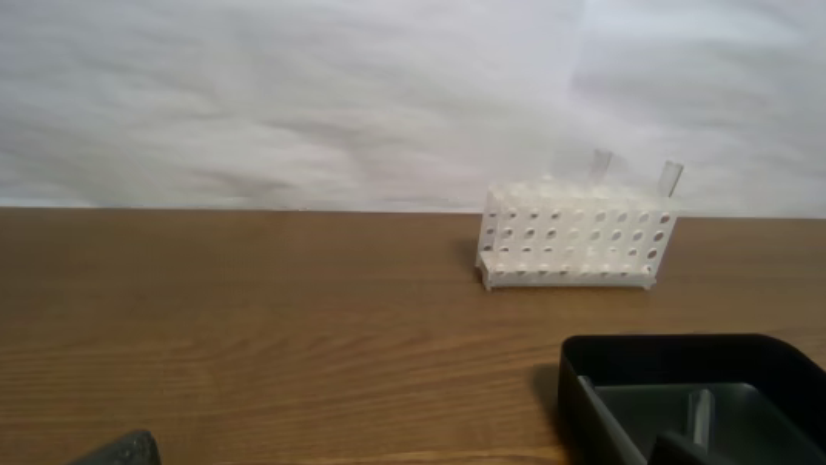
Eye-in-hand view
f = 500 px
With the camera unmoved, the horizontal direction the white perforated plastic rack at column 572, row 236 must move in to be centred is left.
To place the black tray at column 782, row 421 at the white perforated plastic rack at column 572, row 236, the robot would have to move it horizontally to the left in the image.
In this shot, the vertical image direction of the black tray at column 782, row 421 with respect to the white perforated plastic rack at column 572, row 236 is down.
